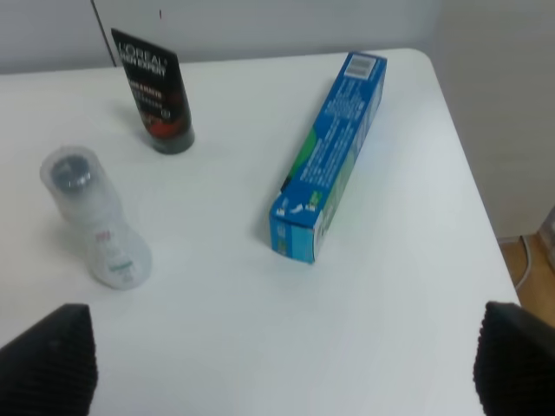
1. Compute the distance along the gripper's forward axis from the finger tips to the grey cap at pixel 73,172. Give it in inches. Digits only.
9.0
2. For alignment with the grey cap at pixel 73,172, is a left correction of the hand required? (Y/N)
Y.
